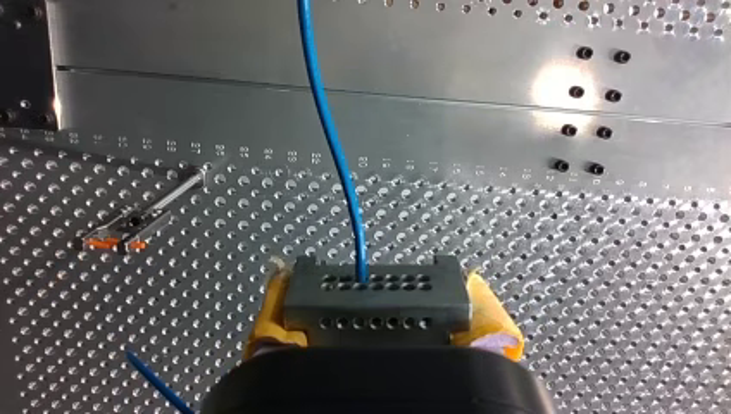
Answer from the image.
> What depth does the camera see the spot at (324, 221) at? Report lengths in centimeters.
45.7 cm
> distance from camera to the spot at (285, 18)? Report lengths in centimeters.
40.3 cm
> Taking the spot at (300, 61) as the closer one, how much farther is the spot at (193, 301)? Report lengths in centimeters.
6.5 cm
> Could you check if the spot at (345, 114) is closer to the camera than 20 cm? Answer yes or no.
No
> From the spot at (300, 61), how far is the spot at (345, 114)? Report lengths in centimeters.
5.4 cm
> How far away from the viewer does the spot at (387, 37) sit? Report lengths in centimeters.
40.7 cm
> Camera-to-spot at (431, 43) range? Report lengths in centimeters.
40.9 cm
